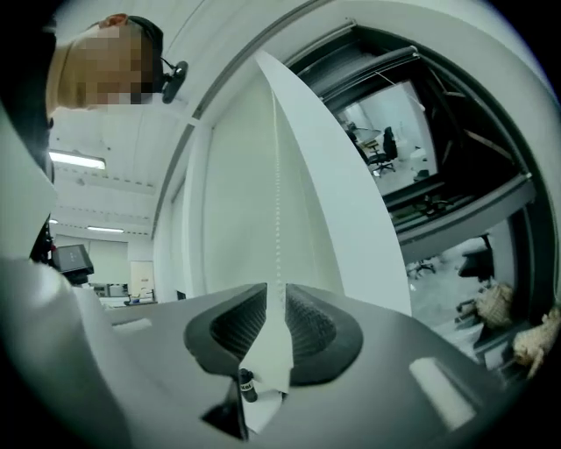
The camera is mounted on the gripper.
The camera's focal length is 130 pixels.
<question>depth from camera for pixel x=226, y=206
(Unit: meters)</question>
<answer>approximately 0.639 meters</answer>
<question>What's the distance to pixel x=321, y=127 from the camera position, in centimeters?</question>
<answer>approximately 21.0 centimeters</answer>
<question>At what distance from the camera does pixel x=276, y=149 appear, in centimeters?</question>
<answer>approximately 47.1 centimeters</answer>
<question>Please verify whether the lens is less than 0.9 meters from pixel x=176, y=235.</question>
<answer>no</answer>
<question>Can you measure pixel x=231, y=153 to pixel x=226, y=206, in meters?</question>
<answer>approximately 0.320 meters</answer>
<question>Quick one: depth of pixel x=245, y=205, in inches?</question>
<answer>approximately 21.3 inches</answer>
